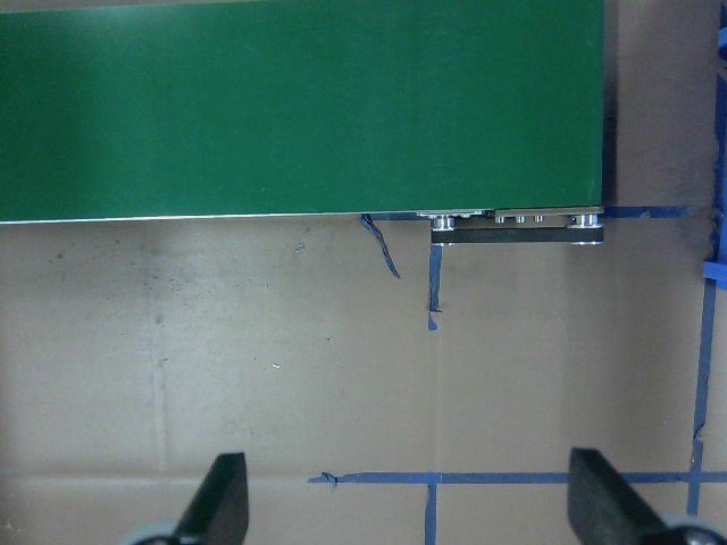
Q1. ok so the surface at (695, 409) and the surface at (548, 236), which one is further away from the camera in this shot
A1. the surface at (695, 409)

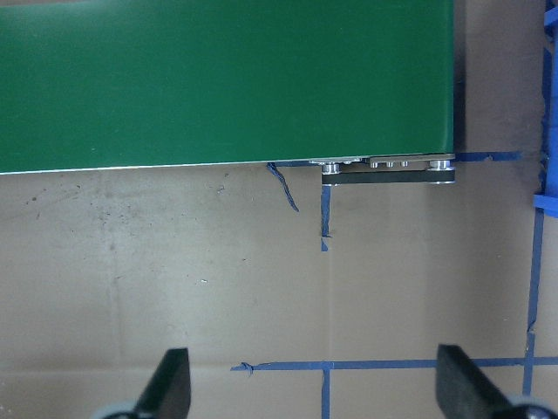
Q2. ok so the surface at (215, 249) and the surface at (218, 42), which one is further away from the camera in this shot
A2. the surface at (215, 249)

